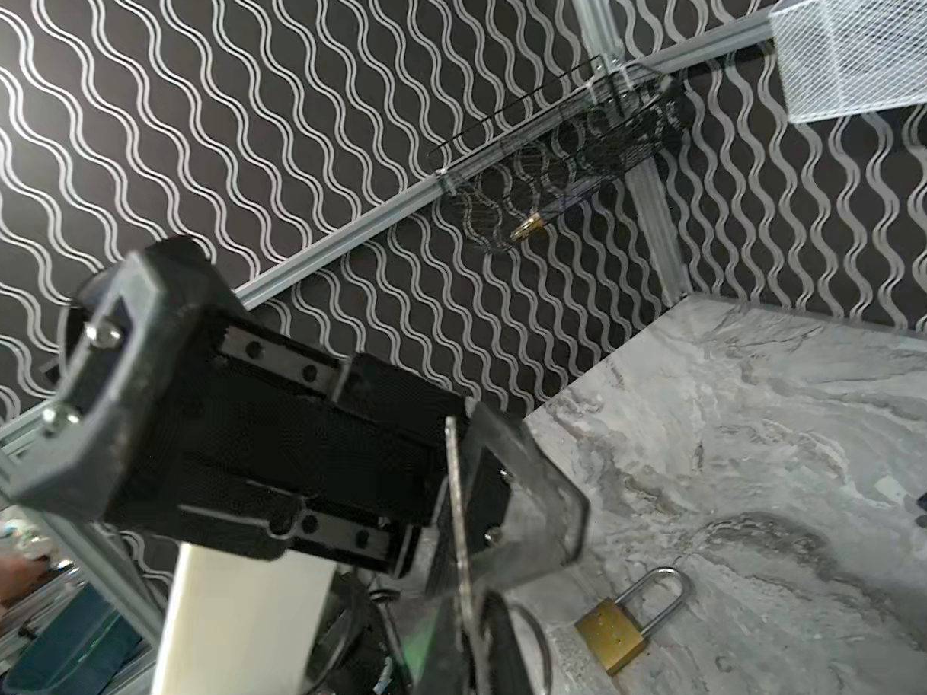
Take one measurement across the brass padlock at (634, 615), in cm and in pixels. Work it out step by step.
Physical size ≈ 12.0 cm
Endpoints: (591, 652), (683, 573)
Size in pixels = √((683 − 591)² + (652 − 573)²) = 121 px
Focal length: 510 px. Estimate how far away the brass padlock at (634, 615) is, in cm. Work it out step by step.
Depth = focal length × physical size / size in pixels = 510 × 12.0 / 121 = 50.6 cm
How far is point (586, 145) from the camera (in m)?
0.875
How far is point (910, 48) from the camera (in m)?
0.432
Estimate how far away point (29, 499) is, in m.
0.119
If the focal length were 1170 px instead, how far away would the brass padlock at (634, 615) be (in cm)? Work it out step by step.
Depth = focal length × physical size / size in pixels = 1170 × 12.0 / 121 = 116.0 cm
